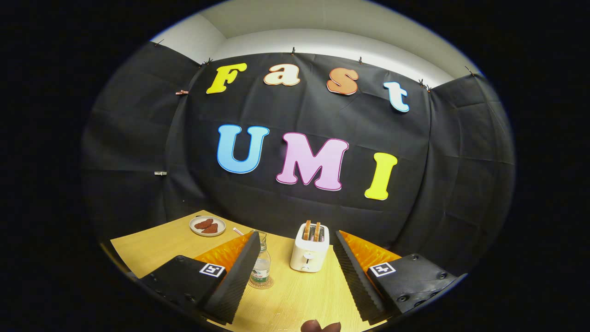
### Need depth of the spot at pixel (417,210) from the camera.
0.669m.

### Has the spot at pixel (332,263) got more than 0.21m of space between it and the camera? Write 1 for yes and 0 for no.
1

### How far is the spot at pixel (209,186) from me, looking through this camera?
0.839m.

